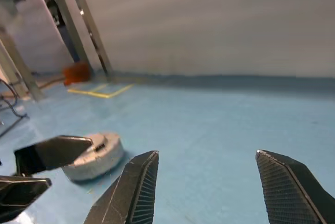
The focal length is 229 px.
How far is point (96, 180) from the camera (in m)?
0.343
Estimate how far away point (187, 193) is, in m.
0.288
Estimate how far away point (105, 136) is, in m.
0.380
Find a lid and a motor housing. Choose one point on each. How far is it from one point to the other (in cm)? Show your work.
Lid: at (99, 146), depth ≈ 35.1 cm
Motor housing: at (95, 158), depth ≈ 33.1 cm
Difference across the image ≈ 1.6 cm
Depth difference = 35.1 - 33.1 = 2.0 cm
Total distance = √(difference across the image² + depth difference²) = √(1.6² + 2.0²) = 2.6 cm
